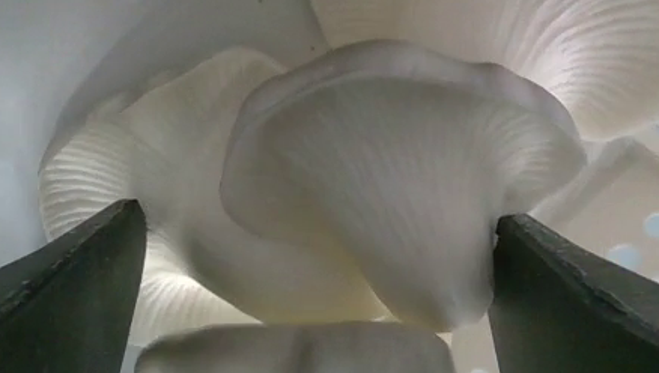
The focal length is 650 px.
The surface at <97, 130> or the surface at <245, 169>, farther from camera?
The surface at <97, 130>
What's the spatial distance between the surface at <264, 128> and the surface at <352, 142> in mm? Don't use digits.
Fourteen millimetres
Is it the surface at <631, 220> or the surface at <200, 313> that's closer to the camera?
The surface at <200, 313>
